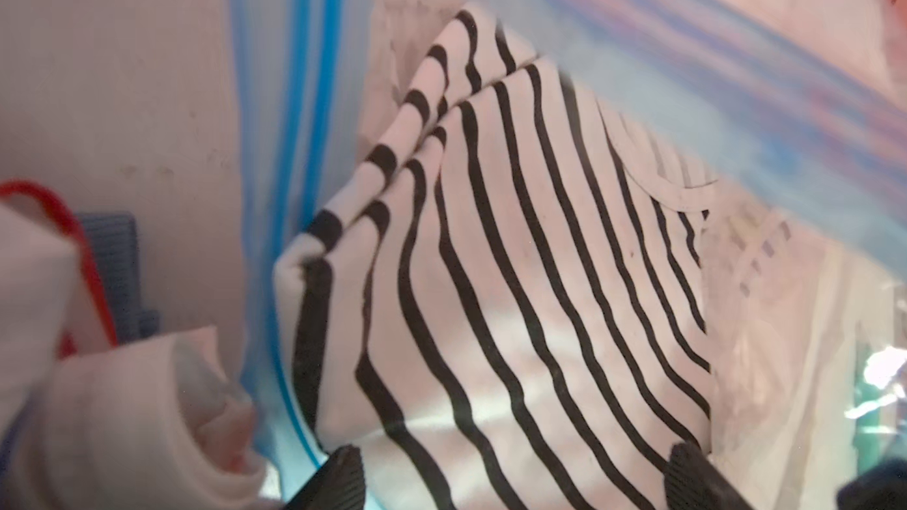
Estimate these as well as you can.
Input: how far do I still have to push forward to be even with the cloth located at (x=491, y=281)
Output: about 0.065 m
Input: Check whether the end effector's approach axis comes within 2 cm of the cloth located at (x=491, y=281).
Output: yes
